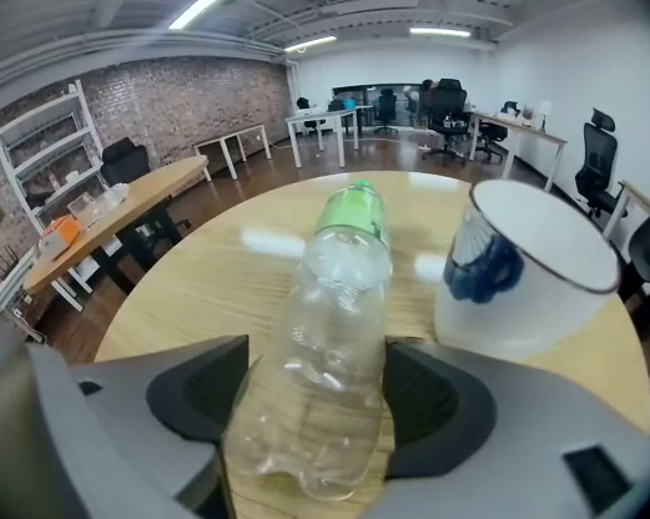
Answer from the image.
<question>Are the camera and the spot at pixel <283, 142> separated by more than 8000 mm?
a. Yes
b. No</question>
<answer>b. No</answer>
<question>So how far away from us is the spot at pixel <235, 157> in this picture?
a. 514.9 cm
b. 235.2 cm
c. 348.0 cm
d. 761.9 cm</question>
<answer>c. 348.0 cm</answer>
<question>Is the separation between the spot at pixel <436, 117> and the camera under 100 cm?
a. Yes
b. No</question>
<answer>b. No</answer>
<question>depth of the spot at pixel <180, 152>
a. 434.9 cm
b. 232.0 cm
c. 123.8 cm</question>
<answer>b. 232.0 cm</answer>
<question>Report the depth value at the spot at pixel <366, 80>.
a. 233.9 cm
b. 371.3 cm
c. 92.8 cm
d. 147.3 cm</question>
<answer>b. 371.3 cm</answer>
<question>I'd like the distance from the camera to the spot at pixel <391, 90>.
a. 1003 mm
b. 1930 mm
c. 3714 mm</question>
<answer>c. 3714 mm</answer>
